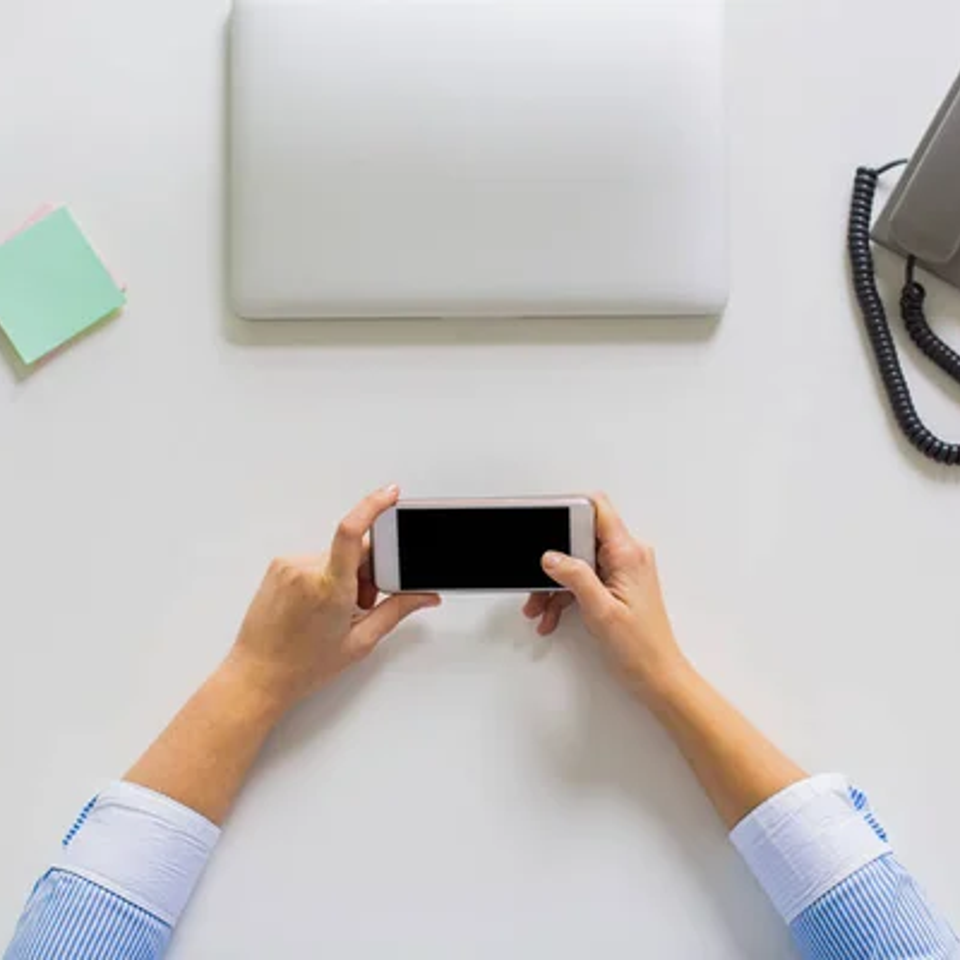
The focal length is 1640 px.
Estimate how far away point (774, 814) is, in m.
1.004
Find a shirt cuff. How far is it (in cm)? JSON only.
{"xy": [142, 848], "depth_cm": 100.0}
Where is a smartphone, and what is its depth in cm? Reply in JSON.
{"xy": [478, 543], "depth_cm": 102.2}
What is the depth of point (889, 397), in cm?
107.9
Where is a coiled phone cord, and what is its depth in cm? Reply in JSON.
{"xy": [920, 342], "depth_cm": 107.8}
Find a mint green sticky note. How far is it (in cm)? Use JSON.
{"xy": [46, 286], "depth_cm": 106.5}
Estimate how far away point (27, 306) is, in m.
1.063
